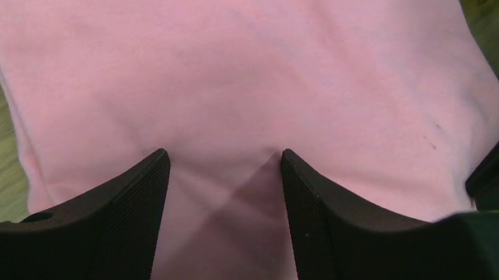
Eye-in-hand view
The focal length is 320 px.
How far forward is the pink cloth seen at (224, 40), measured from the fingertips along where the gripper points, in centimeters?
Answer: approximately 4.1 centimeters
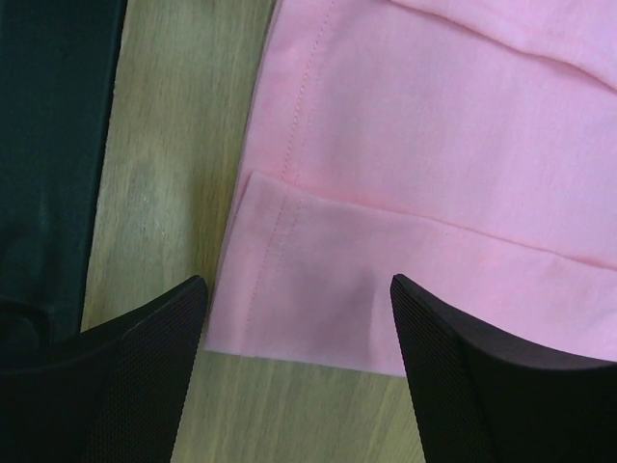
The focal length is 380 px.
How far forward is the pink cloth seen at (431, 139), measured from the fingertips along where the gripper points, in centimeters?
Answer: approximately 5.4 centimeters
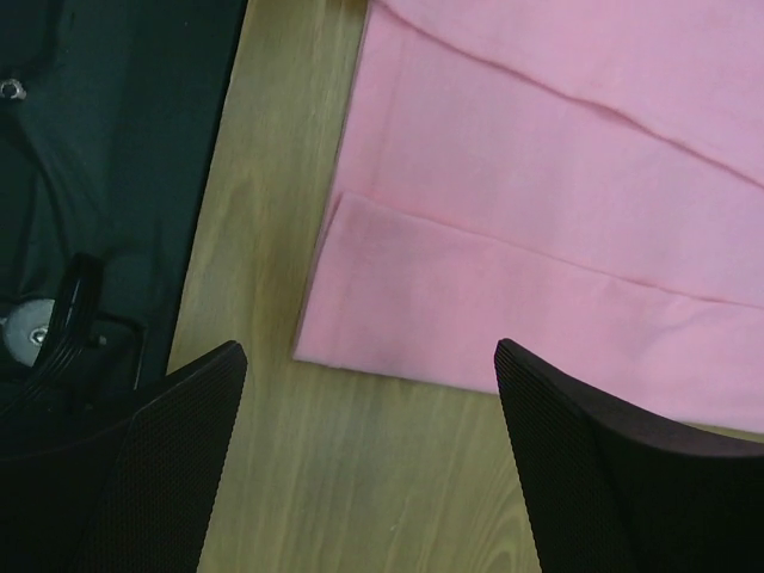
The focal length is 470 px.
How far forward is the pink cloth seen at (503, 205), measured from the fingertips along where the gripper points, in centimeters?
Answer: approximately 9.9 centimeters
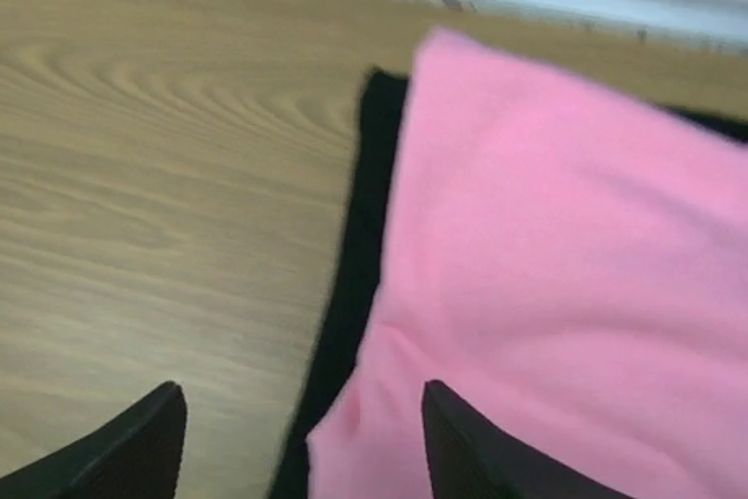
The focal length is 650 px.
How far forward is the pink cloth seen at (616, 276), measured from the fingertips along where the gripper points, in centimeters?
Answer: approximately 5.6 centimeters
